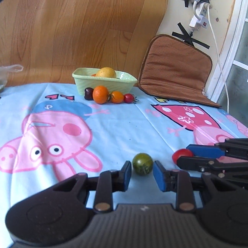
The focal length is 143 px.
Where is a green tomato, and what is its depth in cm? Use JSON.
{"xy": [142, 164], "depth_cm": 15.4}
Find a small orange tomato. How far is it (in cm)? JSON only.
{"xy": [117, 96], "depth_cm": 31.3}
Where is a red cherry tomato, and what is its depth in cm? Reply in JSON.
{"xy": [129, 97], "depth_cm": 33.7}
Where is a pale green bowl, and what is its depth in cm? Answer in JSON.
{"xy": [87, 78], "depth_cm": 29.3}
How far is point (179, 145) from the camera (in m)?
0.24
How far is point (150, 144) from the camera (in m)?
0.23
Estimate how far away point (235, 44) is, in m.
0.52
